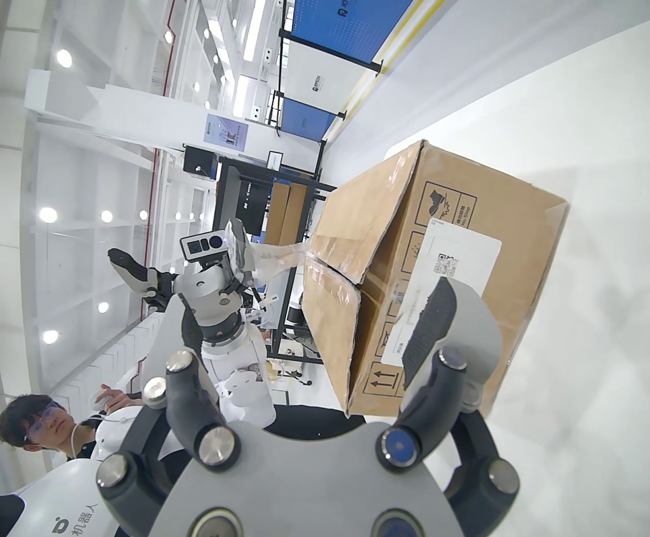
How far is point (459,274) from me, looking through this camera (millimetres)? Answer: Estimated at 208 millimetres.
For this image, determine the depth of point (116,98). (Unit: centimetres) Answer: Looks like 355.5 centimetres.
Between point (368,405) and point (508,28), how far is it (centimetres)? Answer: ~169.5 centimetres
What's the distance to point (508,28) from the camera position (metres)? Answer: I'd say 0.982 metres.
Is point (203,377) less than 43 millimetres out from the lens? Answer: No
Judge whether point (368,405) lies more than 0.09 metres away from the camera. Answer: Yes
